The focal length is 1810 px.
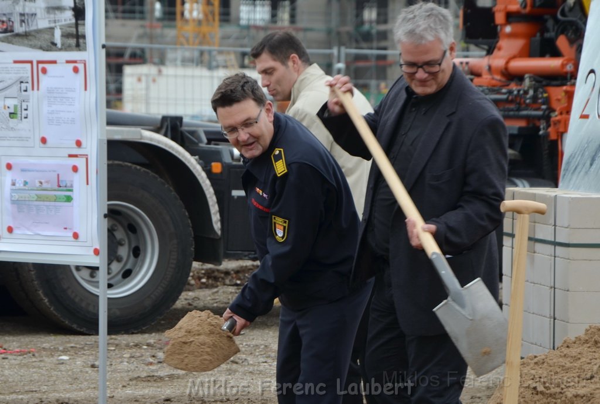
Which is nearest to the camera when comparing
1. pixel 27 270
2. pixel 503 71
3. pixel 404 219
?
pixel 404 219

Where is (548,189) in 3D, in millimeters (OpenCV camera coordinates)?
(1407, -71, 10250)

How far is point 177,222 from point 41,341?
1.34 metres

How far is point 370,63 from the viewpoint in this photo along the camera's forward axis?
34.6 metres

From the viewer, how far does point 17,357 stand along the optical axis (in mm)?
11430

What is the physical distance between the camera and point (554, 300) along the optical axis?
939cm

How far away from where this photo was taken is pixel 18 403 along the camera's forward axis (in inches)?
372

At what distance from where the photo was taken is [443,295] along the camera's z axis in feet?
20.7

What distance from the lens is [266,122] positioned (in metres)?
6.63

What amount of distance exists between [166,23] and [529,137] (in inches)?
2434

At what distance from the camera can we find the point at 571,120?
10.9 meters

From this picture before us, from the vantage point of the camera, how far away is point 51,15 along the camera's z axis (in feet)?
27.5

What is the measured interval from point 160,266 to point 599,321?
448cm

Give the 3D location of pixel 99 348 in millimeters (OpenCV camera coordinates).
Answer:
(-928, 681, 8383)

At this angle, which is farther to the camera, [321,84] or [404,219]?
[321,84]

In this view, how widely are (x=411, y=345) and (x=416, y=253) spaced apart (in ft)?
1.15

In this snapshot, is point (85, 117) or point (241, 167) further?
point (241, 167)

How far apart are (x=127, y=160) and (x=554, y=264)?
4.54m

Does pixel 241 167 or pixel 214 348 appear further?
pixel 241 167

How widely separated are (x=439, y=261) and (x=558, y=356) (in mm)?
3001

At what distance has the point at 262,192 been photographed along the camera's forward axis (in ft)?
22.2

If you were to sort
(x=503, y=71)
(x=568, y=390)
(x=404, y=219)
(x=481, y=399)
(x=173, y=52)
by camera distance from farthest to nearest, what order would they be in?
(x=173, y=52)
(x=503, y=71)
(x=481, y=399)
(x=568, y=390)
(x=404, y=219)

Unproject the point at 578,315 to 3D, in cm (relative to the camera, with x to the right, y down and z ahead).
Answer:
(141, 57, 916)
